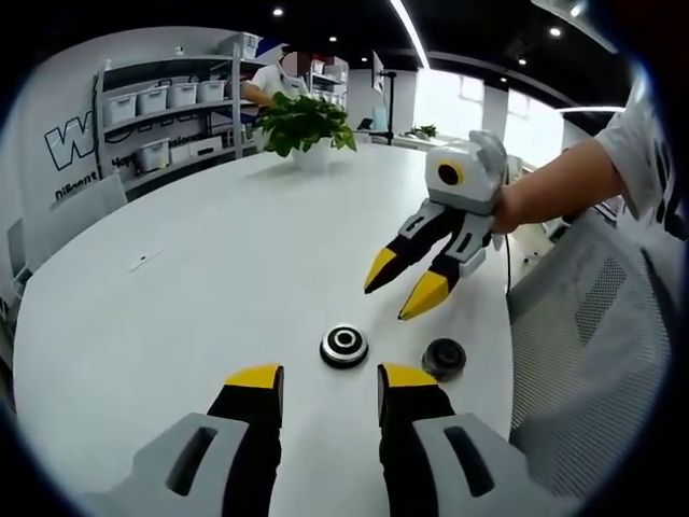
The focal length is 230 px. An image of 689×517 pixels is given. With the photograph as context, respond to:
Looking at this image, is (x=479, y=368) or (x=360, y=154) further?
(x=360, y=154)

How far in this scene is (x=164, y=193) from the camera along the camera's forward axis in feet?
2.11

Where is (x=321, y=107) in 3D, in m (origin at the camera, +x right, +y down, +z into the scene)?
(-0.069, -0.547, 0.668)

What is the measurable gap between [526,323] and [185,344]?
42.7 cm

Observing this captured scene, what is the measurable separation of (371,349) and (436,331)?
0.258 ft

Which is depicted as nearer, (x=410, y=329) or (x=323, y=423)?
(x=323, y=423)

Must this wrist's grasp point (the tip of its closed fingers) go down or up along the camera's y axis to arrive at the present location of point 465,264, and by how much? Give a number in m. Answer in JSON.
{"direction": "up", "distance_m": 0.057}

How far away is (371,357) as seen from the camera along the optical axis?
0.20 meters

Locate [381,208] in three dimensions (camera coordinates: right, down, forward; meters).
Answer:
(0.093, -0.124, 0.506)

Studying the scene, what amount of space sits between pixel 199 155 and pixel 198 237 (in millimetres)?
2047

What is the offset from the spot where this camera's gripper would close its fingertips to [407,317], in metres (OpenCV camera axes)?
(0.051, -0.014, 0.063)

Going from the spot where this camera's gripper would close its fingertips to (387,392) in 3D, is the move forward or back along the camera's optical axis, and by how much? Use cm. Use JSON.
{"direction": "back", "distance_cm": 3.5}

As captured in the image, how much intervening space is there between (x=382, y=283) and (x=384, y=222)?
24.9cm

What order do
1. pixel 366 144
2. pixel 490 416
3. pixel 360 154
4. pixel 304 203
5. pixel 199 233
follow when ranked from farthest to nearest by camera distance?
pixel 366 144, pixel 360 154, pixel 304 203, pixel 199 233, pixel 490 416

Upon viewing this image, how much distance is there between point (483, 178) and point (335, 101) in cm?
447.2

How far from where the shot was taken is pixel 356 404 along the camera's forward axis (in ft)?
0.54

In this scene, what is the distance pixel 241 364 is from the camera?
0.611 feet

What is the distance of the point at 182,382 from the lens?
0.16 meters

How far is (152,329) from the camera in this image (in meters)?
0.20

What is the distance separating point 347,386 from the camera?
179mm

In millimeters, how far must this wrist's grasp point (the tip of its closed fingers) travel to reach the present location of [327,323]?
123

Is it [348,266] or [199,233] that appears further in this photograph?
[199,233]

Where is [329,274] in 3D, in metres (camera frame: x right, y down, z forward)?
(-0.015, 0.016, 0.304)

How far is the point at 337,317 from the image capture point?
0.24 metres

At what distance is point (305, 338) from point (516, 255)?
8.020 feet

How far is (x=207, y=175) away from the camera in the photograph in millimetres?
813

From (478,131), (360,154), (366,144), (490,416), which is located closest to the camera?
(490,416)
